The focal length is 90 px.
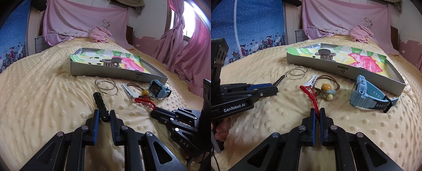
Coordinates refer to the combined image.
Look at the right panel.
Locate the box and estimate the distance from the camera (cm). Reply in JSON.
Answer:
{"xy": [329, 66], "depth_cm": 19.4}

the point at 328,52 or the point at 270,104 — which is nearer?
the point at 270,104

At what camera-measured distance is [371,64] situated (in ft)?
0.93

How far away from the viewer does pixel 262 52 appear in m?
0.36

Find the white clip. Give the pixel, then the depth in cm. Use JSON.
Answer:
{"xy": [311, 81], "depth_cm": 16.9}

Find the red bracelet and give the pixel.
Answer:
(311,95)

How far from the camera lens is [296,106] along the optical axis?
0.13 m

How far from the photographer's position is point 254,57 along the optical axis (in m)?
0.32

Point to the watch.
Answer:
(366, 93)

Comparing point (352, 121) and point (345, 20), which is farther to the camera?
point (345, 20)

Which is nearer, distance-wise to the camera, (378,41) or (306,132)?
(306,132)

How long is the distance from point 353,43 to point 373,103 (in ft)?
2.58

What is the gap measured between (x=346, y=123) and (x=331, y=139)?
0.139 feet

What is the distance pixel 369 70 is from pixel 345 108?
189mm

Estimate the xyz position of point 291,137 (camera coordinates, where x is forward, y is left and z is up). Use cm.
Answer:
(6.2, 2.2, -4.5)

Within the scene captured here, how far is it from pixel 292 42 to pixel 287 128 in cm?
155.2

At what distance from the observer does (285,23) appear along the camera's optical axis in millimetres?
1051

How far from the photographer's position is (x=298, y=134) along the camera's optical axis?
0.219ft

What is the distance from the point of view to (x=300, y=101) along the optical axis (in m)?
0.13

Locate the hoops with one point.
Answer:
[296, 73]

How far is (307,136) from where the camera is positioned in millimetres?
69

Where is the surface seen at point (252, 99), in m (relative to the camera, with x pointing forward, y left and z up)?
(0.093, 0.087, -0.018)

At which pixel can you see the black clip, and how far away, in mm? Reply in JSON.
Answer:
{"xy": [280, 80], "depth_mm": 173}
